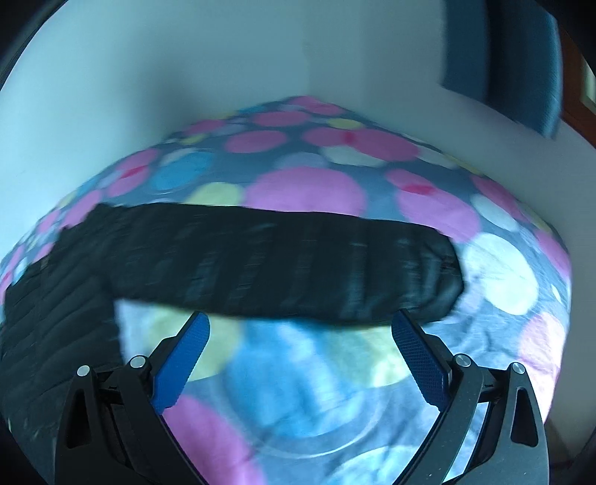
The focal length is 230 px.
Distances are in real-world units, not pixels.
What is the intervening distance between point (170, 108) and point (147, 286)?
2.050 ft

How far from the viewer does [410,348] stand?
87mm

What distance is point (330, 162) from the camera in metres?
0.363

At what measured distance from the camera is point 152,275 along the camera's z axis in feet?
0.656

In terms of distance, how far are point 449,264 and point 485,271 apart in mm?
69

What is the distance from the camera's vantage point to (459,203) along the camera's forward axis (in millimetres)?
275

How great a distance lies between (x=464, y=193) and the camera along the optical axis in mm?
296

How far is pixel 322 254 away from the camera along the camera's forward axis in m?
0.207

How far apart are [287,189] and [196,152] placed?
0.282 metres

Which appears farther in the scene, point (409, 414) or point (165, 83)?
point (165, 83)

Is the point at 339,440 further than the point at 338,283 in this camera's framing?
No

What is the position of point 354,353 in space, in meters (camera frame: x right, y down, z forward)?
(0.040, 0.079, 0.158)

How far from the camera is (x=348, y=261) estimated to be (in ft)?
0.649

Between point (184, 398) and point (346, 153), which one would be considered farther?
point (346, 153)

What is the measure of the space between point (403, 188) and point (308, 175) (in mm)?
145

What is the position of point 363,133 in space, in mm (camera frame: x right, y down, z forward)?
(142, -266, 465)

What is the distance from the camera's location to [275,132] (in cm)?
47.4
